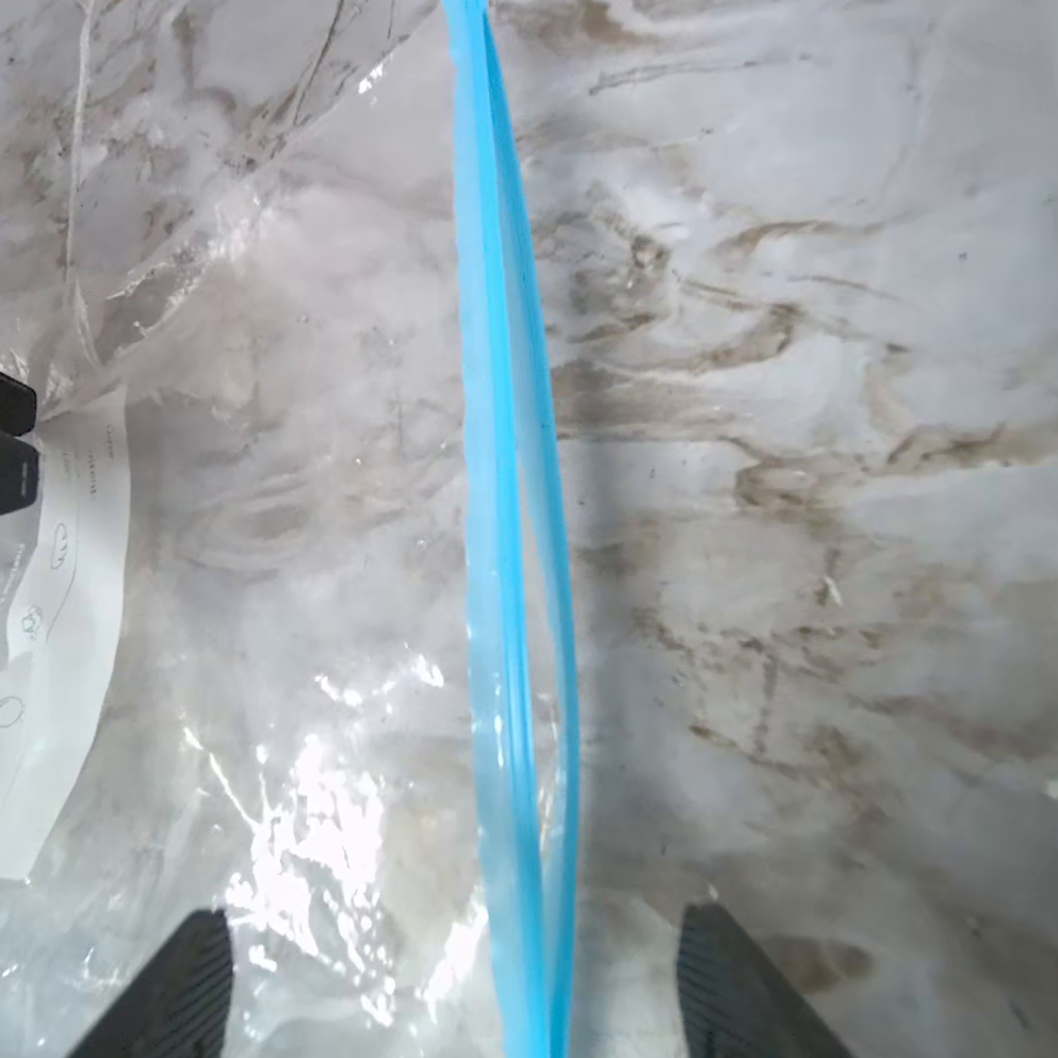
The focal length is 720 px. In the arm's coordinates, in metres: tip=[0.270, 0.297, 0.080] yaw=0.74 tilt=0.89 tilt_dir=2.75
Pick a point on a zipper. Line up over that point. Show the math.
Zipper: pixel (513, 523)
Going straight down, the gripper lands at: (591, 888)
Error right in the picture ≈ -0.009 m
Error up in the picture ≈ 0.070 m
Picture right, in the arm's axes = (cos(yaw), sin(yaw)) = (cos(0.74), sin(0.74)) = (0.738, 0.674)
Picture up, in the arm's axes = (-sin(yaw), cos(yaw)) = (-0.674, 0.738)
Move = error right × picture right + error up × picture up = -0.009 × (0.738, 0.674) + 0.070 × (-0.674, 0.738) = (-0.054, 0.046) m
Goal = tip + move = (0.270, 0.297) + (-0.054, 0.046) = (0.216, 0.343) m
Length of the move = √((-0.054)² + 0.046²) = 0.071 m
Lined up before the move (within 0.02 m)? 0.071 ≥ 0.02, so no
